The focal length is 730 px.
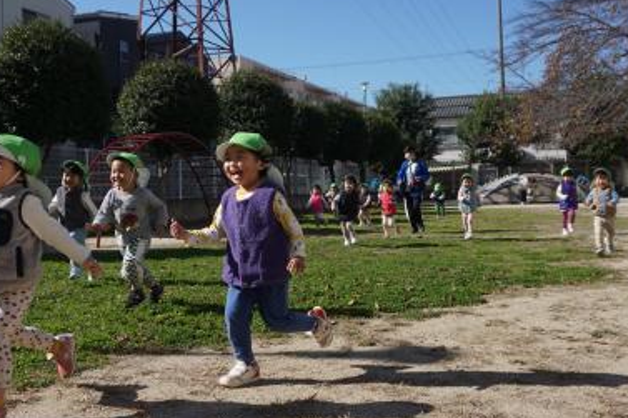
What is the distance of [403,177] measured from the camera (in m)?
18.1

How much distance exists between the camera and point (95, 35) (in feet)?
118

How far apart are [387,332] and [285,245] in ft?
6.73

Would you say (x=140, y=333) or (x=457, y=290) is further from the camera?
(x=457, y=290)

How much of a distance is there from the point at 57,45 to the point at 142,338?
1299 centimetres

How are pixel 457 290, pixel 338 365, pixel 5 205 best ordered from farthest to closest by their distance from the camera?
pixel 457 290 > pixel 338 365 > pixel 5 205

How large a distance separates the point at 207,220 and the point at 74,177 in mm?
14291

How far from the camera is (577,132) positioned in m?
20.7

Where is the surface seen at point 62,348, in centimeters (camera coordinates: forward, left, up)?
(462, 157, -87)

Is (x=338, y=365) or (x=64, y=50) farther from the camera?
(x=64, y=50)

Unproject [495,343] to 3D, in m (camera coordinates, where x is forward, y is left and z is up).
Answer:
(5.84, -1.45, -1.07)

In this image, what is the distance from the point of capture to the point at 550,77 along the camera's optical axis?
67.0 feet

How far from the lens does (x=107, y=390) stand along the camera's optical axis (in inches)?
180

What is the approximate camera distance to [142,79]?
21964 mm

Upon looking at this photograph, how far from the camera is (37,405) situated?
14.0ft

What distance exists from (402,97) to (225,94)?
2754 cm

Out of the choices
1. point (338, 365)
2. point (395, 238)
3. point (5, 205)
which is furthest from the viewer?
point (395, 238)

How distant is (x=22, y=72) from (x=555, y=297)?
13193 mm

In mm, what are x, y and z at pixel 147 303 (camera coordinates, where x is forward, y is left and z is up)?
(7605, 1718, -979)

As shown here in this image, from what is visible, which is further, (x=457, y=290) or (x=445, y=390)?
(x=457, y=290)

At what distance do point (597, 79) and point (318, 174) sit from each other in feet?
64.7

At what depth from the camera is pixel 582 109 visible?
20169mm

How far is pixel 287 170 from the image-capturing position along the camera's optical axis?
32.6 m
